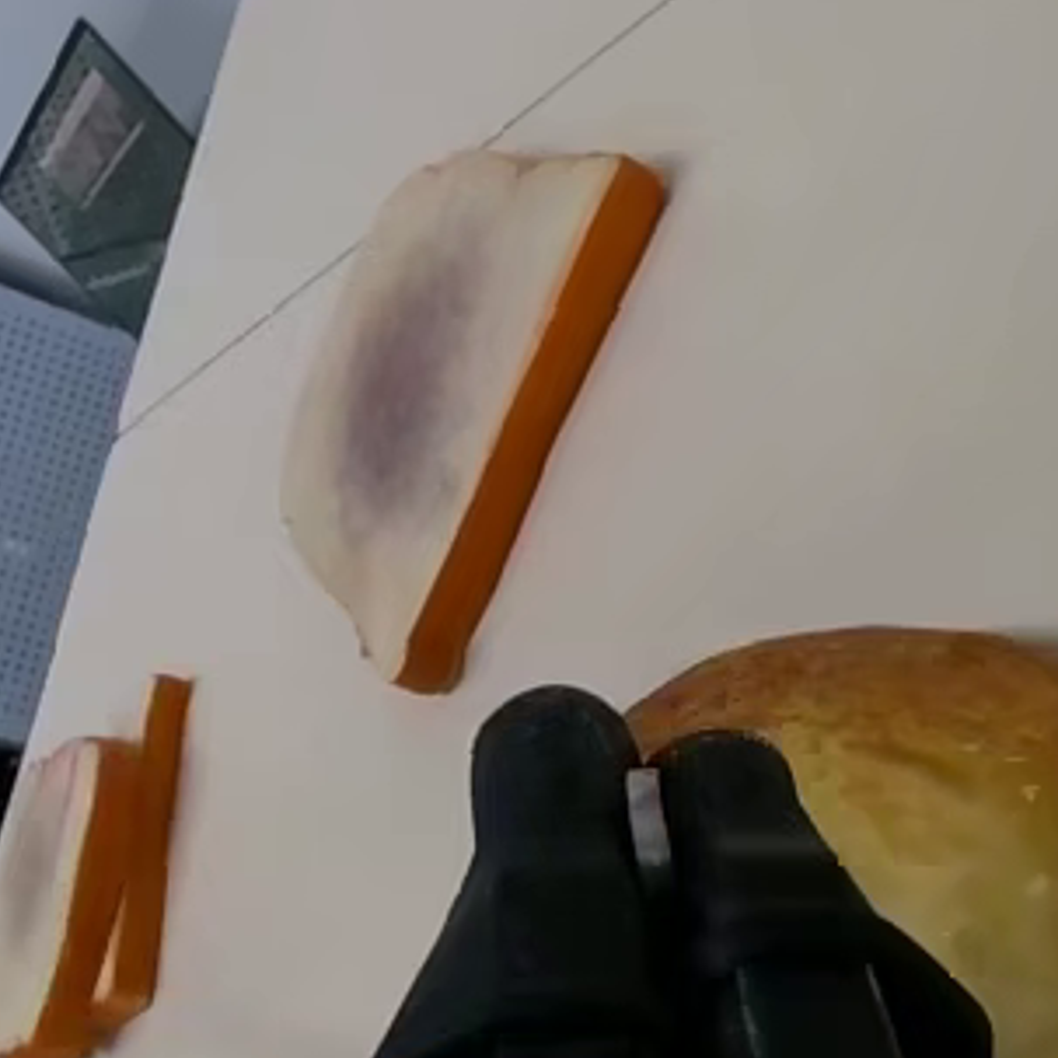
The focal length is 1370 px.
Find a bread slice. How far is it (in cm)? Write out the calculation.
Position in the image: (497, 260)
Edges: (346, 604), (542, 160)
Apparent size = sqrt((542 - 346)^2 + (604 - 160)^2) = 485 px
Physical size ≈ 10.3 cm
Distance from the camera = focal length * physical size / apparent size = 1370 * 10.3 / 485 = 29.1 cm
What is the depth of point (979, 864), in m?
0.122
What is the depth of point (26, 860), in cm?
47.5
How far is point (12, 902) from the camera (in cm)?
48.1
